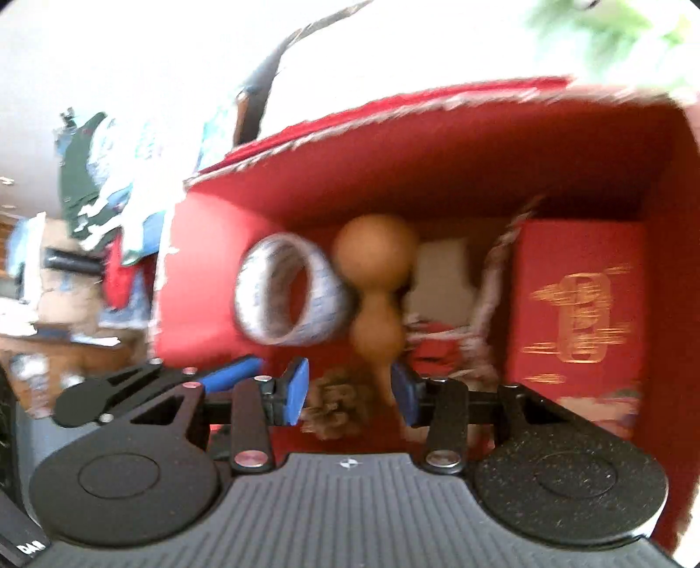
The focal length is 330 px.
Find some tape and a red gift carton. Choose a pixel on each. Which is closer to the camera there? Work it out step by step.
Tape: pixel (273, 263), depth ≈ 27.9 cm
Red gift carton: pixel (577, 332), depth ≈ 14.2 cm
Compare the depths: 14.2 < 27.9
Answer: red gift carton
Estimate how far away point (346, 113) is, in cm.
14.1
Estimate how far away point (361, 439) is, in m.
0.235
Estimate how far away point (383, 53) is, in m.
0.301
